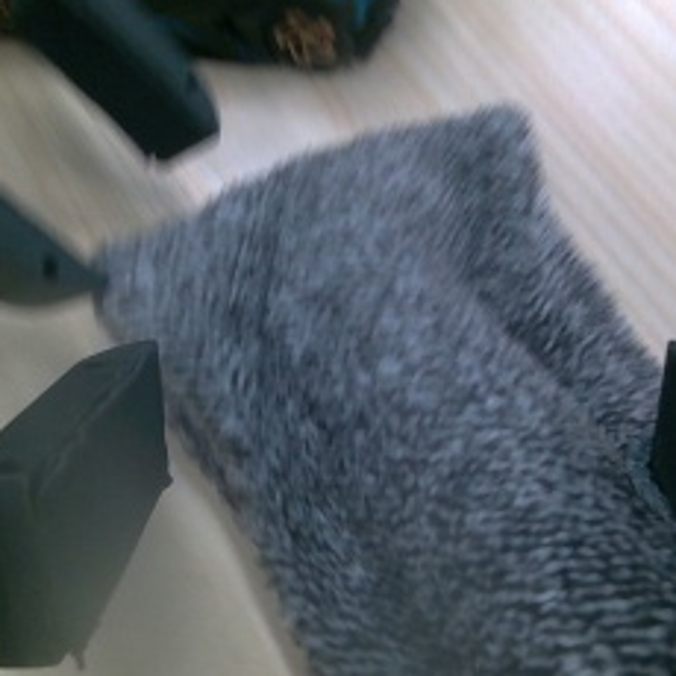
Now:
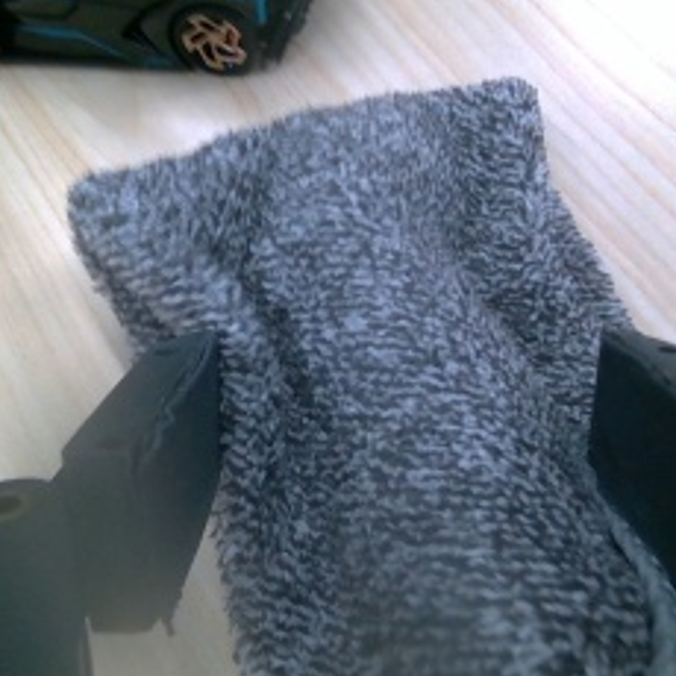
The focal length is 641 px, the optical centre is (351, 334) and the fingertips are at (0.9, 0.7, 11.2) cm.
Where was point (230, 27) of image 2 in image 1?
[325, 28]
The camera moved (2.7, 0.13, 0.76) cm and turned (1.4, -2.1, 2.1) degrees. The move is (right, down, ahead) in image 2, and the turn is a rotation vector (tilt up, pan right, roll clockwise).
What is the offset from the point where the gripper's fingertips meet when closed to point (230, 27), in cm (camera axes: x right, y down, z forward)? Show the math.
Match in image 1: (325, 28)
Lens distortion: small
Corrected for the turn = (325, 28) rotated by (-1.4, 2.1, -2.1) degrees = (338, 48)
Shift in x = 338 - 230 = 108 px
Pixels from centre = 338 - 351 = -13 px
Depth = (focal length * move right - pixels from centre * move ahead) / shift = (641 * 2.7 - (-13) * 0.76) / 108 = (1730.7 - (-9.88)) / 108 = 1740.58 / 108 = 16.1 cm
Right of the camera = (x - centre x) * depth / focal length = (230 - 351) * 16.1 / 641 = -3.0 cm
Down from the camera = (y - centre y) * depth / focal length = (27 - 334) * 16.1 / 641 = -7.7 cm
Offset = (right, down, depth) - fingertips = (-3.0, -7.7, 16.1) - (0.9, 0.7, 11.2) = (-3.9, -8.4, 4.9) cm
Between the fingers? no
